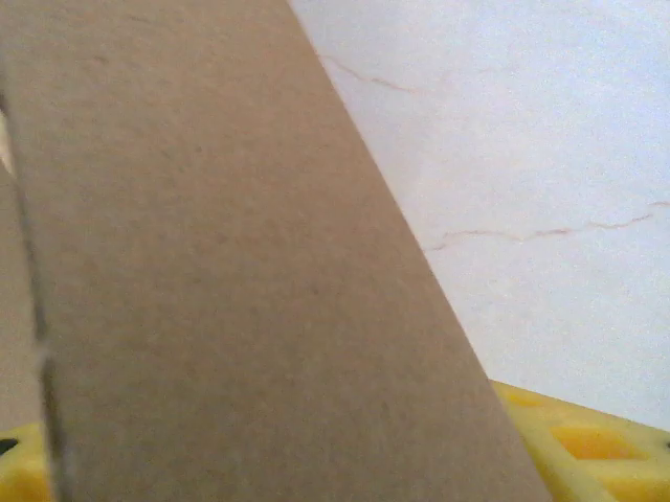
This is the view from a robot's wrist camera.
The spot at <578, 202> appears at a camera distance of 22.0 centimetres.
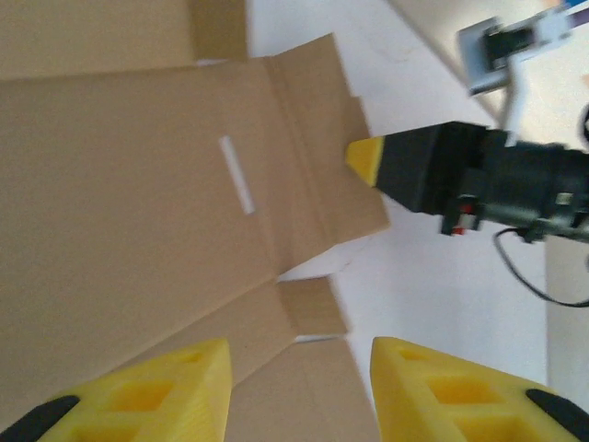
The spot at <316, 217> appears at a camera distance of 30.1 centimetres.
